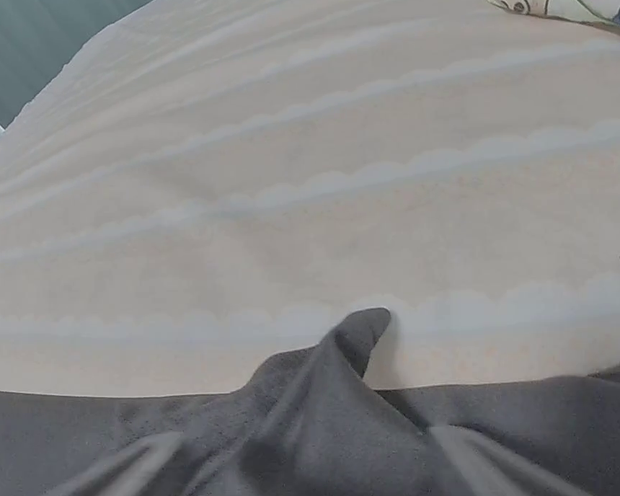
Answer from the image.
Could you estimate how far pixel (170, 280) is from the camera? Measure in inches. 7.7in
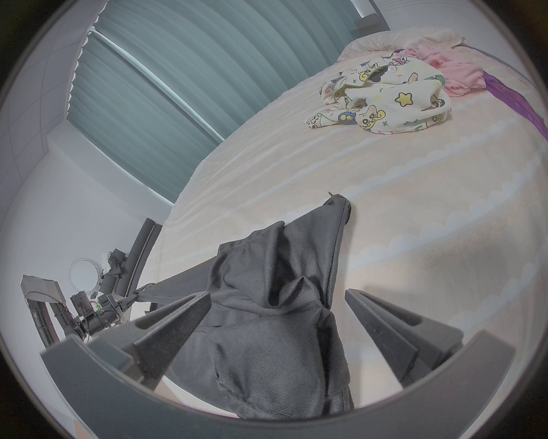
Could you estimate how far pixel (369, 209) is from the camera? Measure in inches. 5.4in
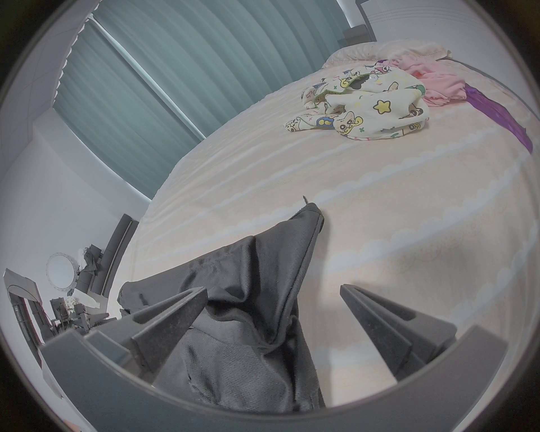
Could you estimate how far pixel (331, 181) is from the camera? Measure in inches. 6.8in
